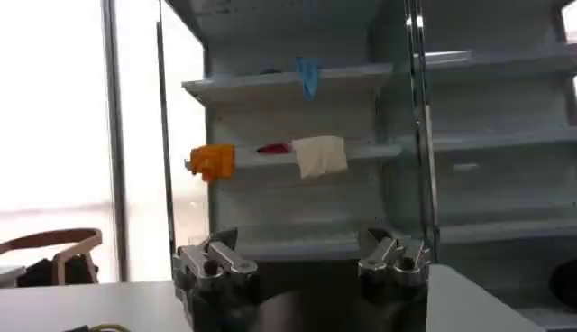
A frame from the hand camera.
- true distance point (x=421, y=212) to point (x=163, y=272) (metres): 1.56
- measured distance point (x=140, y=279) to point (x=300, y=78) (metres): 1.58
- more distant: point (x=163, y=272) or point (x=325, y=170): point (x=163, y=272)
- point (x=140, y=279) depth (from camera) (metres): 1.86
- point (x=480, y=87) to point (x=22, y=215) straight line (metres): 2.90
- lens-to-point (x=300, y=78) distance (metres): 1.23
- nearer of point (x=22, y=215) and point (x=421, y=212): point (x=421, y=212)
